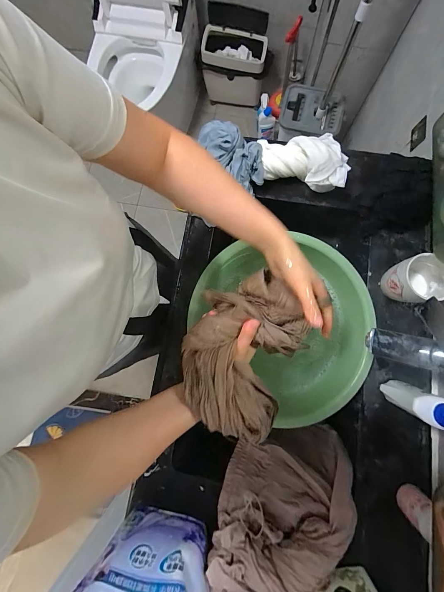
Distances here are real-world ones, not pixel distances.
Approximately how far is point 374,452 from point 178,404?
1.221 feet

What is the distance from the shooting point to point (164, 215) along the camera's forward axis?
1446mm

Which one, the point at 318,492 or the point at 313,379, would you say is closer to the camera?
the point at 318,492

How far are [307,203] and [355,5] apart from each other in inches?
27.65

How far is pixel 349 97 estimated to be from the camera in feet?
3.207

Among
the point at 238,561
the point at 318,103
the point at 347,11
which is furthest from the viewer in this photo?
the point at 318,103

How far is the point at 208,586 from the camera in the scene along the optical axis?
0.464 metres

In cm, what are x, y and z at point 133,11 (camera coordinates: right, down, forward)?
(-36.5, -119.3, 102.8)

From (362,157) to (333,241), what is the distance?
0.195 m

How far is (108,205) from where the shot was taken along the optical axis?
0.905ft

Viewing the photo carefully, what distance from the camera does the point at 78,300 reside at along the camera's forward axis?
249 mm

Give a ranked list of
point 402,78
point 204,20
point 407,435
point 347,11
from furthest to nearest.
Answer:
point 204,20 → point 402,78 → point 347,11 → point 407,435

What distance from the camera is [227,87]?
130.7 cm

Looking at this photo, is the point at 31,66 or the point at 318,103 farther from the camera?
the point at 318,103

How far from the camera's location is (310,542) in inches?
18.55

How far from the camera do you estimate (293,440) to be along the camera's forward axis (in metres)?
0.596

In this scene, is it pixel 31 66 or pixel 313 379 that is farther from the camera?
pixel 313 379

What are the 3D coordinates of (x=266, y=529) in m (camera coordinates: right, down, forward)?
(0.070, 0.331, 0.467)

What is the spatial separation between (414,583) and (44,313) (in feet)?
2.228

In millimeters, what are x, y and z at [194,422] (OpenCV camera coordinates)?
(-32, 153, 394)

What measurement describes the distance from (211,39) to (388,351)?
62.39 inches

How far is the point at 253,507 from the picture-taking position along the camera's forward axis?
18.96 inches

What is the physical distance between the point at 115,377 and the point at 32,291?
2.405 feet
